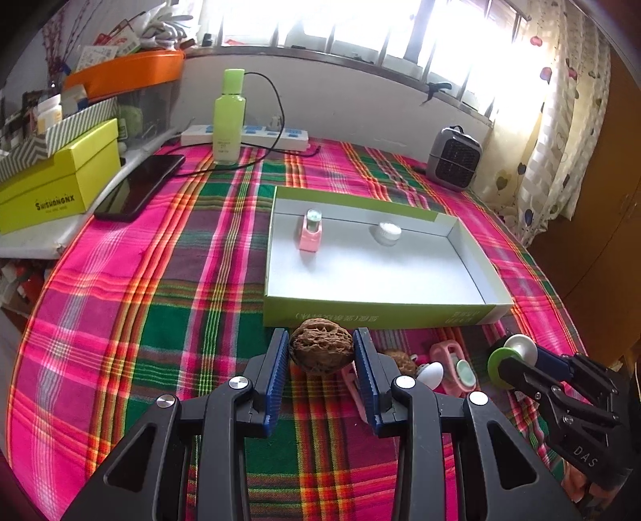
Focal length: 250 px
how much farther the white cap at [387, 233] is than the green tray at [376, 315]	3 inches.
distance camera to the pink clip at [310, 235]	9 inches.
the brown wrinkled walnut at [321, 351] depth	4 inches.
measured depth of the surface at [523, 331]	9 inches.
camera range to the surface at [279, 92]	19 inches.
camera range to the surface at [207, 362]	6 inches.
